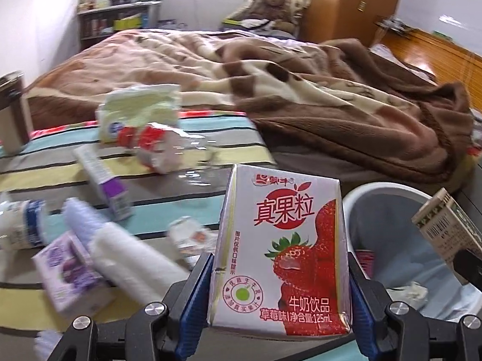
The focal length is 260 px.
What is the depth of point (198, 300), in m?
0.084
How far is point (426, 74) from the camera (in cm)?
134.3
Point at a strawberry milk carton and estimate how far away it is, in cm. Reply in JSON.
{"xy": [281, 257], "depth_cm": 9.4}
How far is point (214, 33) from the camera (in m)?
1.373
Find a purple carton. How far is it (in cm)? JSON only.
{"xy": [69, 274], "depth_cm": 15.4}
